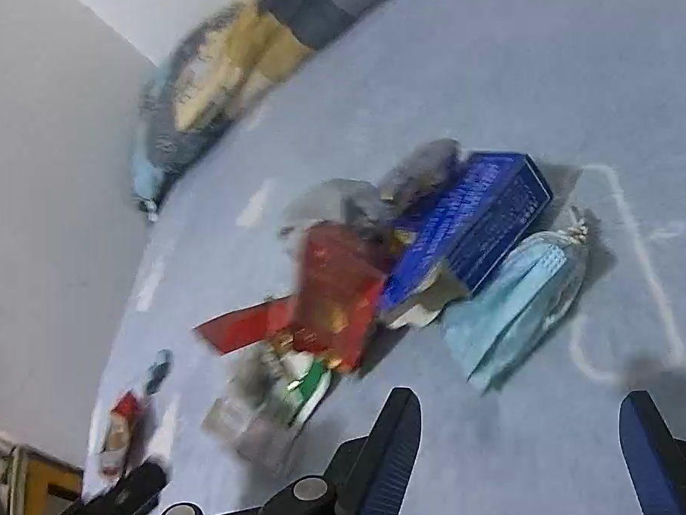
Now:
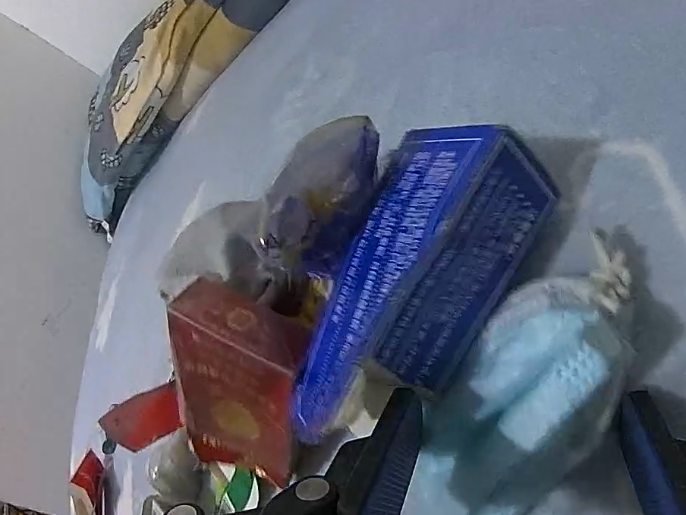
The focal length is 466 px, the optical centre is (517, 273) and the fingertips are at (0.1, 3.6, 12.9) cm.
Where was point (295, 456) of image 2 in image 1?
[368, 341]
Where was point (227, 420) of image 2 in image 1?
[322, 316]
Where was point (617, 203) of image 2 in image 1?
[586, 197]
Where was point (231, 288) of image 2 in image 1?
[345, 228]
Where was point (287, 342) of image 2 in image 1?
[381, 261]
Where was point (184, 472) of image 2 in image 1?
[254, 378]
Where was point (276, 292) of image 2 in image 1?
[374, 235]
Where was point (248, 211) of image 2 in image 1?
[356, 185]
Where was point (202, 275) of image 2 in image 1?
[326, 219]
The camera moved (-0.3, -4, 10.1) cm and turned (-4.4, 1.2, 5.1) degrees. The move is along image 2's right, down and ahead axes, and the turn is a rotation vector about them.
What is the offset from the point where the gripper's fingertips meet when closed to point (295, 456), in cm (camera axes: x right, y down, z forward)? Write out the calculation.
Same point in image 1: (368, 341)
Lens distortion: too large to triangulate
Estimated depth ≈ 16.1 cm
Right of the camera ≈ -8.9 cm
Down from the camera ≈ 7.3 cm
Offset = (right, down, depth) − fingertips = (-8.9, 7.3, 16.1) − (0.1, 3.6, 12.9) = (-9.0, 3.7, 3.2) cm
Is that point where the fingertips would close? no
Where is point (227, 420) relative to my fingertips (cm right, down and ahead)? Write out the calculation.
Same point in image 1: (322, 316)
Lens distortion: too large to triangulate
Estimated depth ≈ 14.0 cm
Right of the camera ≈ -10.6 cm
Down from the camera ≈ 5.4 cm
Offset = (right, down, depth) − fingertips = (-10.6, 5.4, 14.0) − (0.1, 3.6, 12.9) = (-10.7, 1.8, 1.1) cm
Is that point where the fingertips would close? no
